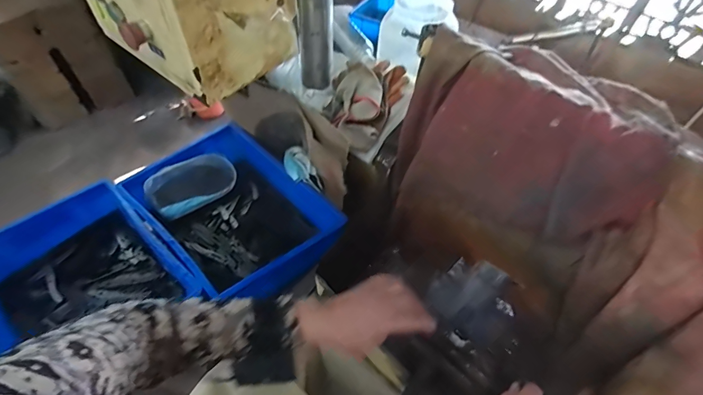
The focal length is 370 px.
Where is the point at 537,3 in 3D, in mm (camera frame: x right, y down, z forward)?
(1084, -1130, 2171)

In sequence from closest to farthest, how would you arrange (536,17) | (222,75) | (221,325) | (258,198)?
(221,325), (222,75), (258,198), (536,17)

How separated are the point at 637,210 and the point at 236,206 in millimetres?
763

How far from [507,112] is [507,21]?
2.151 meters

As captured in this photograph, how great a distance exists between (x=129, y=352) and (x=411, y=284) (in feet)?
1.921

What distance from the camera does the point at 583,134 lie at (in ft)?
1.637

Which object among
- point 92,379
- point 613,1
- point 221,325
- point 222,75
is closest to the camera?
point 92,379

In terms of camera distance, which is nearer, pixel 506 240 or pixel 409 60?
pixel 506 240

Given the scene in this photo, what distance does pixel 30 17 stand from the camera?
161.8 cm

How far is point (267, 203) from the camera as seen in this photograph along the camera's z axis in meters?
0.902

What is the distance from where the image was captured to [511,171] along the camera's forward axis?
54.0 centimetres

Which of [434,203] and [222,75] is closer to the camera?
[222,75]

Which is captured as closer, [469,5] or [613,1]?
[613,1]

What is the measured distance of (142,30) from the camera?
519 millimetres

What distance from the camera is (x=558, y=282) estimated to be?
1.775ft

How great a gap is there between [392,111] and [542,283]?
40.8 centimetres

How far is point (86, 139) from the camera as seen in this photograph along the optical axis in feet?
5.666

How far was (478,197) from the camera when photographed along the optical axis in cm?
57.1

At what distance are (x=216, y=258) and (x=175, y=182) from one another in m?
0.202

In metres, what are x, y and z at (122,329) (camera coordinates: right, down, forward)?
(-0.212, 0.122, 0.344)

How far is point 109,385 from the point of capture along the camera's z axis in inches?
11.66

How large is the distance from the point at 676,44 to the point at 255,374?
2446 millimetres

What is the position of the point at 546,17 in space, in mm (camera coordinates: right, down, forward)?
(1140, -1054, 2172)
